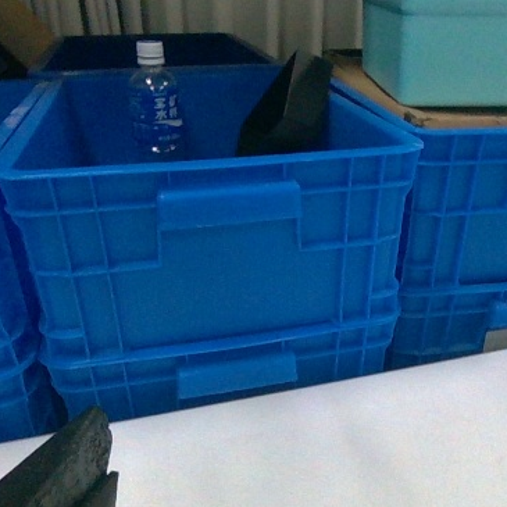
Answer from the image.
Measured from the fingertips, the blue crate at <215, 245> is 34 cm away.
